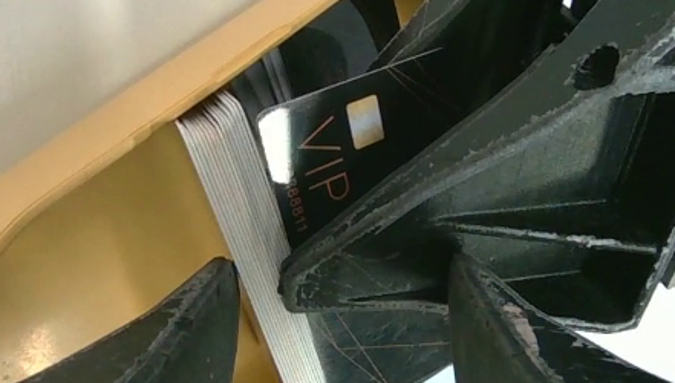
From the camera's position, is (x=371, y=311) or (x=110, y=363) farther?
(x=371, y=311)

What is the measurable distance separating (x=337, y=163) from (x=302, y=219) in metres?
0.01

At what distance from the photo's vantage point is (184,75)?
0.504 feet

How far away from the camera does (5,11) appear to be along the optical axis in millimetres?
153

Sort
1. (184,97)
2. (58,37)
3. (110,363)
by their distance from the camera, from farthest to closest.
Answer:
(58,37) > (184,97) > (110,363)

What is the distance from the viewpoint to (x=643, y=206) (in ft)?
0.46

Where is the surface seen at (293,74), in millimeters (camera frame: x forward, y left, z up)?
(191, 13, 34)

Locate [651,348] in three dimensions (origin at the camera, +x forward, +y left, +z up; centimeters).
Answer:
(46.5, -22.3, -11.2)

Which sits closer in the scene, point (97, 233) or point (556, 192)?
point (556, 192)

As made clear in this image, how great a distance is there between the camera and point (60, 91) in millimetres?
164

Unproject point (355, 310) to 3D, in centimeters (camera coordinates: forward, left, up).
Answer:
(14.7, -0.4, -2.6)

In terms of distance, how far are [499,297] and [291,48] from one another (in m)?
0.10

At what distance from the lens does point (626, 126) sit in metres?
0.14

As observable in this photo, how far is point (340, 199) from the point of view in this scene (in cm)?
15.2

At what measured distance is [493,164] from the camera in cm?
12.8

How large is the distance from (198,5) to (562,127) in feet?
0.36

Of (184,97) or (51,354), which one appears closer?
(184,97)

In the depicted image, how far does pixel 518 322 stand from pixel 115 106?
107 mm

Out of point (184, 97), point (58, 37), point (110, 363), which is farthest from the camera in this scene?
point (58, 37)

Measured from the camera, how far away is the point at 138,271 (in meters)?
0.18

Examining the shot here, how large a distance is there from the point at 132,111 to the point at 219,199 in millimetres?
31

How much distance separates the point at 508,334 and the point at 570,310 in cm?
5.9

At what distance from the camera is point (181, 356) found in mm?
96
